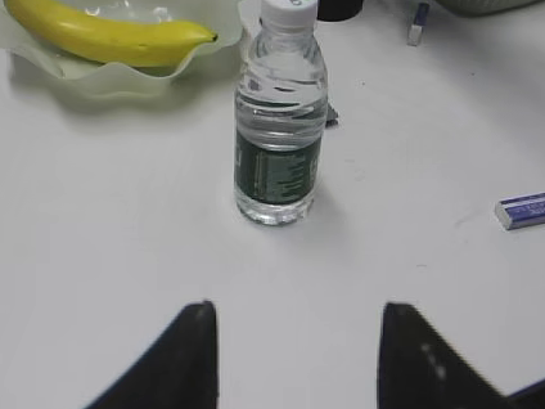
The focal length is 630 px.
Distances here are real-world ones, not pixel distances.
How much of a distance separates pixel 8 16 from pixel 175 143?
0.597 ft

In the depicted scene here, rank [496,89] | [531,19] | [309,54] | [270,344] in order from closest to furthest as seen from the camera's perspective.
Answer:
[309,54] < [270,344] < [496,89] < [531,19]

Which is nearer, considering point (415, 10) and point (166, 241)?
point (166, 241)

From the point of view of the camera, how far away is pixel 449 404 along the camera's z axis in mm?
83

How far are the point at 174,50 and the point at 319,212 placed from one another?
0.608 feet

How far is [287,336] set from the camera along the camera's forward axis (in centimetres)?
39.8

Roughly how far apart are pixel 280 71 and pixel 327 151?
0.156m

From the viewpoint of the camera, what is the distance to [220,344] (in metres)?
0.392

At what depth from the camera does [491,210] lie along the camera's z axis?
47.4cm

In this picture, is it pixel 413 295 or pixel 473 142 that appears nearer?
pixel 413 295

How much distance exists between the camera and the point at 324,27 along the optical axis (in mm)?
620

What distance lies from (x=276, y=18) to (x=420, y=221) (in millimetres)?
200

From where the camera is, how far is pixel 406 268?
437 mm

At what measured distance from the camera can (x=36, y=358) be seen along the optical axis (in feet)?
1.250

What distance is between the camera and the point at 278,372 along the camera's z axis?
383 millimetres

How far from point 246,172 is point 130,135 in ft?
0.439

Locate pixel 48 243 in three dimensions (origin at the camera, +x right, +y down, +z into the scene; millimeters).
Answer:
(-152, 26, 434)

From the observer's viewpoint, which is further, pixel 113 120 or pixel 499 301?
pixel 113 120

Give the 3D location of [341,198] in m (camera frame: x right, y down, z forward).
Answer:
(0.052, -0.004, 0.474)

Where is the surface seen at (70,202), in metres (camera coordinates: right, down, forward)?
(-0.145, -0.002, 0.459)

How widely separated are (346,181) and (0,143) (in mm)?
268

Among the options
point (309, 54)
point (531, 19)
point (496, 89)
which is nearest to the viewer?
point (309, 54)

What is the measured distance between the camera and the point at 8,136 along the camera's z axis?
1.635 ft
